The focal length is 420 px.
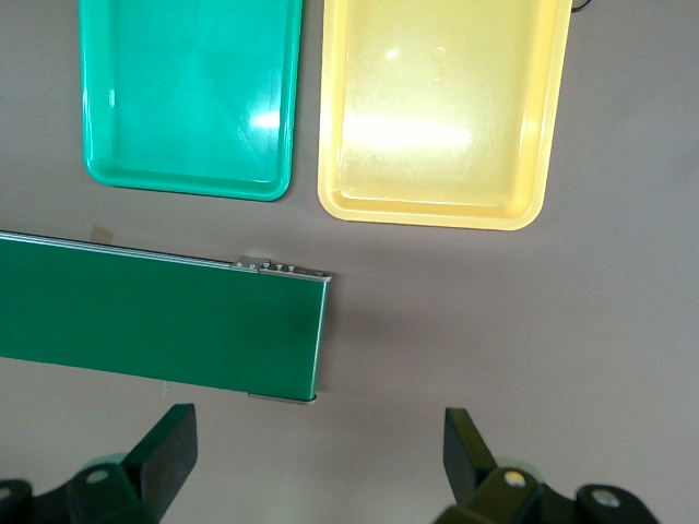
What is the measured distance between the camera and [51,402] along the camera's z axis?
60.4cm

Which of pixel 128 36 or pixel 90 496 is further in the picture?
pixel 128 36

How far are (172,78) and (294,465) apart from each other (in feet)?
1.783

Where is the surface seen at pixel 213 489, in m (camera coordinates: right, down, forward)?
(-0.206, 0.336, 0.623)

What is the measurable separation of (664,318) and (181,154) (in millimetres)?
650

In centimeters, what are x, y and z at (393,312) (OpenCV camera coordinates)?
(5.4, 6.4, 55.5)

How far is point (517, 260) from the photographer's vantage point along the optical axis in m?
0.534

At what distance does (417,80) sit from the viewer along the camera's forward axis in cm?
49.5

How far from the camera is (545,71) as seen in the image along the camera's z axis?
47.0 centimetres

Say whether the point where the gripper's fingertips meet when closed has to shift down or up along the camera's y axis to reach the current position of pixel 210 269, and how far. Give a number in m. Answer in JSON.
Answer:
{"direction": "up", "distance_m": 0.054}

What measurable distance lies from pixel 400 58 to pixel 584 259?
13.21 inches

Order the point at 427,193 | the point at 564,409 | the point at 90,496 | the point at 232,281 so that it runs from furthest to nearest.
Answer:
the point at 564,409
the point at 427,193
the point at 232,281
the point at 90,496

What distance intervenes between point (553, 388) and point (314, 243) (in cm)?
37.5

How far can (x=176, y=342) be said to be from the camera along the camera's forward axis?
49.9 centimetres

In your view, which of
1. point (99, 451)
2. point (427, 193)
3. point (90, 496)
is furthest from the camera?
point (99, 451)

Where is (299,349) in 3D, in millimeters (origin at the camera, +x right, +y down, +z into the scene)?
(-62, 102, 499)

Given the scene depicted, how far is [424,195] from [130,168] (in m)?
0.370

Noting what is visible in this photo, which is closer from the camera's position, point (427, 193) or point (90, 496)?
point (90, 496)

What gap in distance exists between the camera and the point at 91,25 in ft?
1.578

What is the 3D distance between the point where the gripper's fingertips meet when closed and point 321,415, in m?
0.454

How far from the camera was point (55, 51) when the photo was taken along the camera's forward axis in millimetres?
507

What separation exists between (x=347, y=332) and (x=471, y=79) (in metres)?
0.348

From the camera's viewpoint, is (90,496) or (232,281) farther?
(232,281)

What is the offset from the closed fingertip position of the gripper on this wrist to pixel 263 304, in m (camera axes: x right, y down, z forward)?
(-0.091, -0.013, 0.323)

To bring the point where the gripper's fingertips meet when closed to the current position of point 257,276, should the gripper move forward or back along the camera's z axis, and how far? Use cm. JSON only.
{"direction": "forward", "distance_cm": 31.6}

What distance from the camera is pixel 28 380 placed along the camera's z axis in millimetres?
599

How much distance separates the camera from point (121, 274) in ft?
1.588
